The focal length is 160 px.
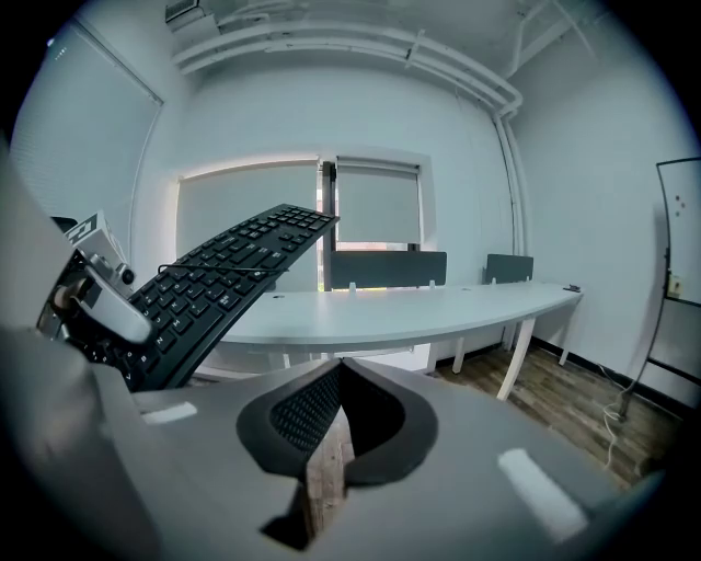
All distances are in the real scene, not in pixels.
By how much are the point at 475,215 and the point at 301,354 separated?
129.2 cm

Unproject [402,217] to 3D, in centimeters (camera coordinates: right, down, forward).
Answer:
(30.0, -35.0, 90.4)

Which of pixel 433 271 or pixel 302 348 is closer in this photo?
pixel 302 348

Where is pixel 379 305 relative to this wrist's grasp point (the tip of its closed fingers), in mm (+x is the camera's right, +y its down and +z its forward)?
(105, 41, 450)

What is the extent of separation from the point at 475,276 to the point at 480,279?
0.061 meters

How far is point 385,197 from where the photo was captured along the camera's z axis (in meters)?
0.850

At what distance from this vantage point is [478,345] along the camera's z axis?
1116mm

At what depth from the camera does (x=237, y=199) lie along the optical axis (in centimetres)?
70.0

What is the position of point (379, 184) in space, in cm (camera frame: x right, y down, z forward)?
(16.0, -51.8, 84.1)

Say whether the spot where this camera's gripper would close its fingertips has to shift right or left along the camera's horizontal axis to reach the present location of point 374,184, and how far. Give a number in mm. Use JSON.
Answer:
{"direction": "right", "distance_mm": 139}

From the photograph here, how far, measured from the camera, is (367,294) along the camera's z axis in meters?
0.674

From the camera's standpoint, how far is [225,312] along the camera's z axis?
0.124 metres

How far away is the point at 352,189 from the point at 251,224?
0.751 metres

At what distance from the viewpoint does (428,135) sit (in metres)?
0.727

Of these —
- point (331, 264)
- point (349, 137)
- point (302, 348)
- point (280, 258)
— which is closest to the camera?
point (280, 258)

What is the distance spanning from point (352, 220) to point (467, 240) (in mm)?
770

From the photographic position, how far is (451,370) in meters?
0.969

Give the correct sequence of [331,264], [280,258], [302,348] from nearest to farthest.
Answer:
[280,258], [302,348], [331,264]

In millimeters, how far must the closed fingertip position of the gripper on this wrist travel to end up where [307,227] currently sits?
196

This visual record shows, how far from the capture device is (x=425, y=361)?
42.04 inches

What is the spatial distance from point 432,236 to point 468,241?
1.114ft

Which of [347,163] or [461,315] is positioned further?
[347,163]

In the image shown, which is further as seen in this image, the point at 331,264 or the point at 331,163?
the point at 331,163

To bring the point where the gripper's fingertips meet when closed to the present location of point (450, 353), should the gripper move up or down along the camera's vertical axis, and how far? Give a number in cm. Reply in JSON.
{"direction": "down", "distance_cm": 51.2}

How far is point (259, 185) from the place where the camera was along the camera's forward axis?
711 millimetres

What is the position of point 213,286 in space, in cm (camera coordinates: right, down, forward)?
(-13.7, 0.9, 13.6)

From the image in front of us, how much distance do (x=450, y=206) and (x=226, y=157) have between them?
1.284 m
